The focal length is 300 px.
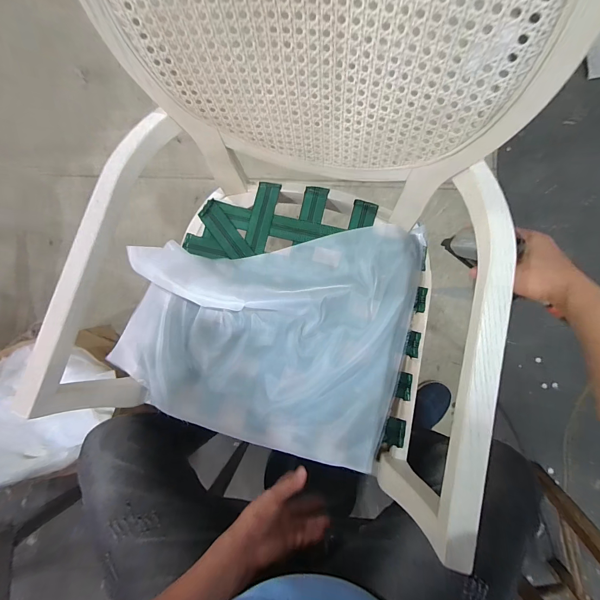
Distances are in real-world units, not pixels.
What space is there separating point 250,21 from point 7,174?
50.81 inches

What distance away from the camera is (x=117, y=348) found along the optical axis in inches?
23.29

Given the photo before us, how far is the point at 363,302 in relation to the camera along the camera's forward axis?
520mm

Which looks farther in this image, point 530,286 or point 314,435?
point 314,435

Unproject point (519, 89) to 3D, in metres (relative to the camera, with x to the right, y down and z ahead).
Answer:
(0.193, -0.185, 0.266)

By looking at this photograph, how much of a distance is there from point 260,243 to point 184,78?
274 millimetres

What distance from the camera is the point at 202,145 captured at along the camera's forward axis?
46.7 centimetres

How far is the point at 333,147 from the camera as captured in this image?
427mm

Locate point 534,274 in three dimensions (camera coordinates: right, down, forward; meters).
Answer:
(0.307, -0.033, 0.397)

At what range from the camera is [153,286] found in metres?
0.578

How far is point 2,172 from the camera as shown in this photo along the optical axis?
3.578 feet

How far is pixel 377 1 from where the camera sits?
0.844 feet

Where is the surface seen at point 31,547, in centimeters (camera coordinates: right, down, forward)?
(-90.9, 83.6, 102.4)

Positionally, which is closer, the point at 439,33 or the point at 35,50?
the point at 439,33

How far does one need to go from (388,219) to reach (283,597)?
1.765 ft

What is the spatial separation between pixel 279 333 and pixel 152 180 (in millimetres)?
830

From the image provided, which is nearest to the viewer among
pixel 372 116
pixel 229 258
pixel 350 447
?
pixel 372 116

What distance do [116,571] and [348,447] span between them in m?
0.364

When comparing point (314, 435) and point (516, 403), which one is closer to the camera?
point (314, 435)

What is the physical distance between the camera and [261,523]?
444 mm

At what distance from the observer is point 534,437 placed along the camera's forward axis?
2.881 ft

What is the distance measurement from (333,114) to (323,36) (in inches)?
3.37

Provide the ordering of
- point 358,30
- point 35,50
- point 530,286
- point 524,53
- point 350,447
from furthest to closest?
point 35,50
point 350,447
point 530,286
point 358,30
point 524,53
